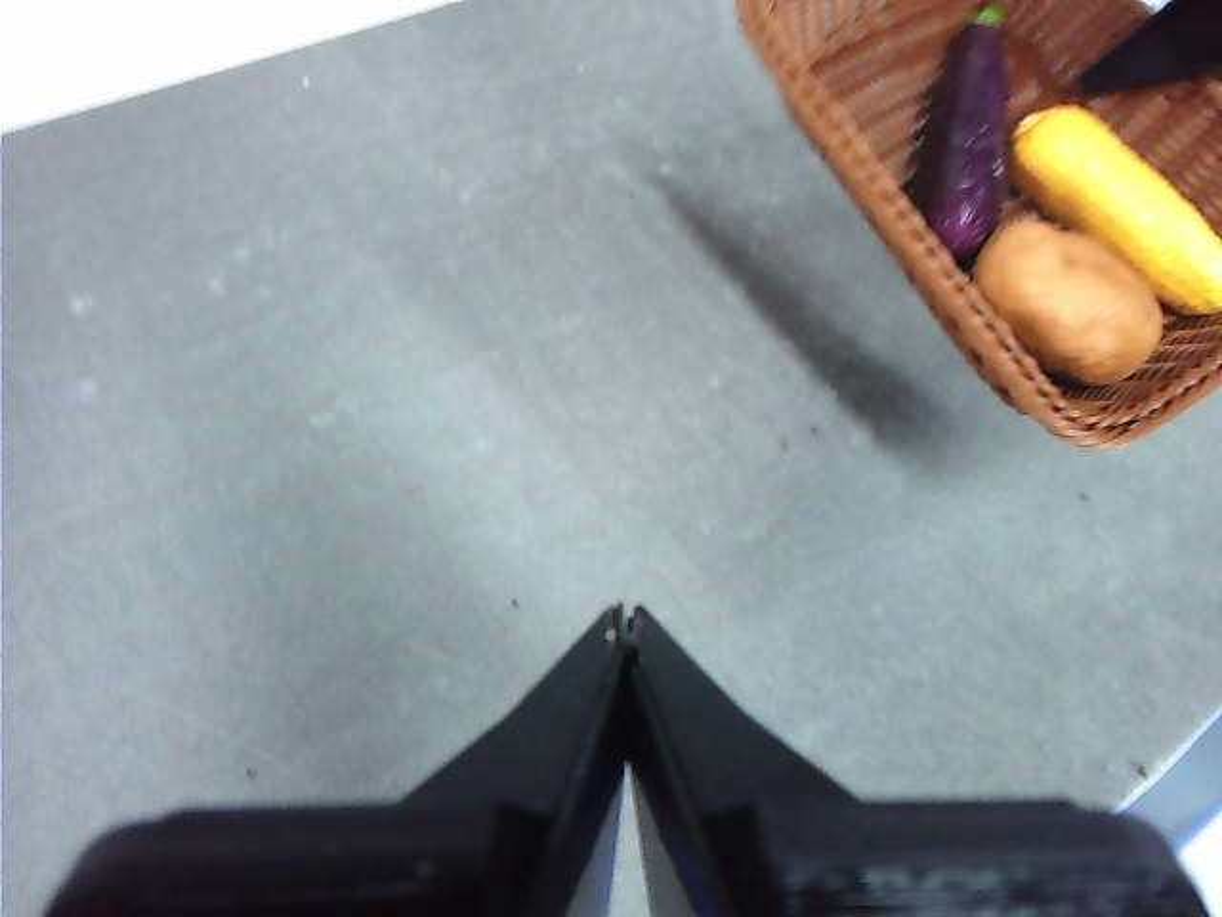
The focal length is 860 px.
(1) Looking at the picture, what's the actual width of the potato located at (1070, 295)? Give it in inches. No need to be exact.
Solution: 2 in.
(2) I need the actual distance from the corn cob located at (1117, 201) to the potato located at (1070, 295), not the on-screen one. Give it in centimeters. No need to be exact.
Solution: 5 cm.
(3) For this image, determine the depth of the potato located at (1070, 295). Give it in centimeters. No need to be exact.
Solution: 36 cm.
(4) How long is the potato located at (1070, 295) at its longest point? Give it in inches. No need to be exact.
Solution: 3 in.
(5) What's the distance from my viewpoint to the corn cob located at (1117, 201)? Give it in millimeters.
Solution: 375 mm.
